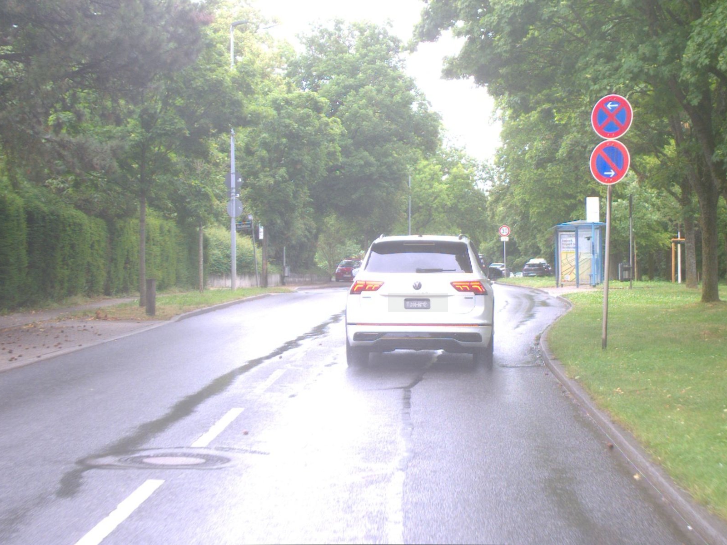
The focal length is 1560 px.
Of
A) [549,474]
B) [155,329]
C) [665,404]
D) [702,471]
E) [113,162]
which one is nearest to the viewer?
[702,471]

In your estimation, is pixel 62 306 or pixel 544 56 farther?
pixel 62 306

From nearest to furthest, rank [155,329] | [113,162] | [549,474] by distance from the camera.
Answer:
1. [549,474]
2. [155,329]
3. [113,162]

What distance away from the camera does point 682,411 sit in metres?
13.0

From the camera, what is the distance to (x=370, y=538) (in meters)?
7.96

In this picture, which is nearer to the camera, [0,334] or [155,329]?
[0,334]

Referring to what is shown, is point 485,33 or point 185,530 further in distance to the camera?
point 485,33

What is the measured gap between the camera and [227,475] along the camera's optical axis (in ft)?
33.1

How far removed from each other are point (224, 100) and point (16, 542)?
27.8 metres

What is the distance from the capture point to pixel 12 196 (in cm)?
2973

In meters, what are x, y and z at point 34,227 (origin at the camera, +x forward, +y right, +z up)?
(31.57, -6.68, 0.90)

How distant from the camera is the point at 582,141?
154ft

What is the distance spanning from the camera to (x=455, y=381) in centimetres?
1753

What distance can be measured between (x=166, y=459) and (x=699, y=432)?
3857 mm

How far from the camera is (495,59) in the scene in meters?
23.0

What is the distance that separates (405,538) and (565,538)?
0.86 metres

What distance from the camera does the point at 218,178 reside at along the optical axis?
43841 millimetres

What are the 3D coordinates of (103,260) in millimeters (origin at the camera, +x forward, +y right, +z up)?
(39428, -6588, 298)

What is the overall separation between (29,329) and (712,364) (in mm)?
12326

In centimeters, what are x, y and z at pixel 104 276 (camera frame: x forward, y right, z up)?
(3987, -663, -9)

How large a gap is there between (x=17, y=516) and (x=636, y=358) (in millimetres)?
11136

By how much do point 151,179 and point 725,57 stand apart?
16.6 meters

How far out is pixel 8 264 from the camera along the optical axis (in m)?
30.1
